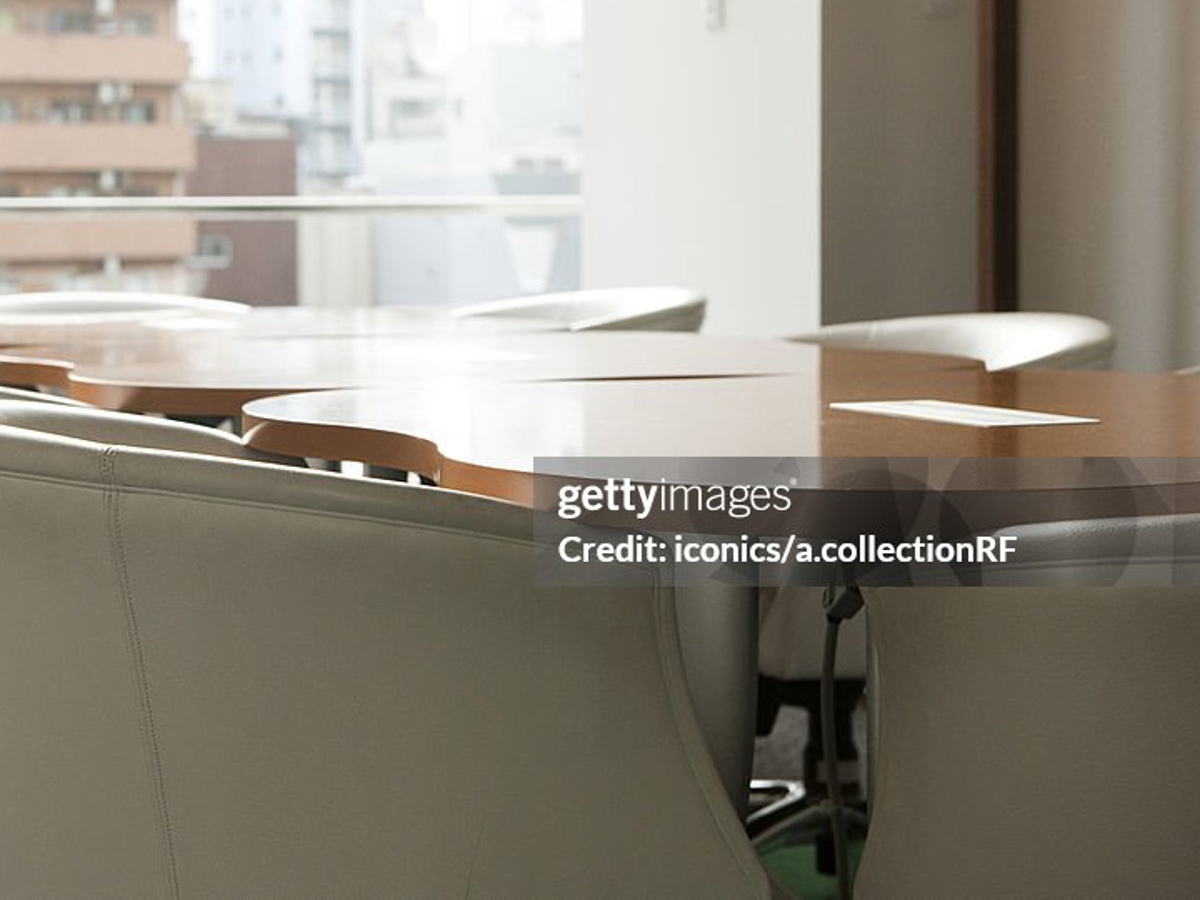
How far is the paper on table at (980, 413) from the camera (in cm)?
166.3
